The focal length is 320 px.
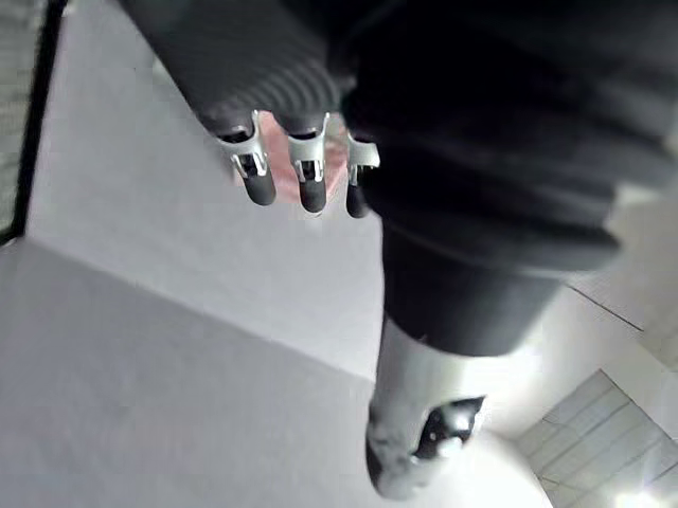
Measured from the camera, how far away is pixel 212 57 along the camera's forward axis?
0.212ft

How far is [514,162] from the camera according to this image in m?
0.056

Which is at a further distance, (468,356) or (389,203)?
(468,356)

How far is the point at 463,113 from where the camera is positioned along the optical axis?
55 mm

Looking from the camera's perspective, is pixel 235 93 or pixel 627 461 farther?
pixel 627 461

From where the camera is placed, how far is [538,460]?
65.24 inches

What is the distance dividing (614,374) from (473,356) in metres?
1.994

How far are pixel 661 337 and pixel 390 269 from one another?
2007 mm

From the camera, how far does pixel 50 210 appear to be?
3.341 ft

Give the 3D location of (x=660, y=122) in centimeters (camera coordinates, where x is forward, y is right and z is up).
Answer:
(8.1, 8.0, 3.6)

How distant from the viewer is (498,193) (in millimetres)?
62

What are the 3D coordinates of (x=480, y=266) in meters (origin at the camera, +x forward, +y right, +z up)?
(0.068, 0.028, -0.001)

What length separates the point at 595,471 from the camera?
1.477m

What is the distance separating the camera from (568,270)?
67mm

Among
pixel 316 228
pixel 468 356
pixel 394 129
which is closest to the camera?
pixel 394 129

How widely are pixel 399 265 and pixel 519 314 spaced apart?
0.099 feet

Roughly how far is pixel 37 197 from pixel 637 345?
2.435 meters

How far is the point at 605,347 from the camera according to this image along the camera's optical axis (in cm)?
148.2

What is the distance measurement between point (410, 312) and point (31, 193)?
135.3 centimetres

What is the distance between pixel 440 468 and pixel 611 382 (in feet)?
6.367

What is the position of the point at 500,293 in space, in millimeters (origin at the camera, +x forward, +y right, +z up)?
(72, 34, -7)

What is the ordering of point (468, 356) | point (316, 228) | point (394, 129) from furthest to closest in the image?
point (316, 228), point (468, 356), point (394, 129)

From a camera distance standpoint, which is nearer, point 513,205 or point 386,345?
point 513,205
